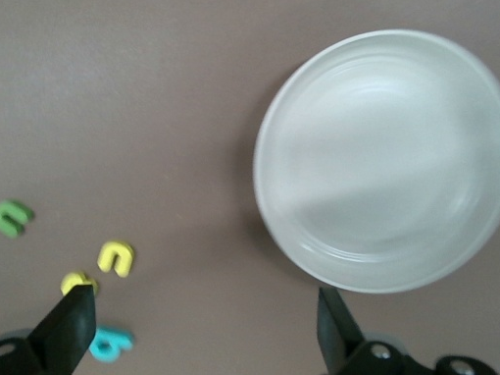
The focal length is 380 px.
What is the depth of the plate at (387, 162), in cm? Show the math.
Actual span: about 19.9 cm
Edges: (329, 47), (443, 276)
Apparent span = sqrt((443 - 329)^2 + (276 - 47)^2) = 256 px
Distance from the camera = focal length * actual span / apparent span = 380 * 19.9 / 256 = 29.5 cm
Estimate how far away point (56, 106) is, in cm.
28.9
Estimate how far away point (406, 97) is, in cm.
29.4
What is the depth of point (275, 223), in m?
0.29
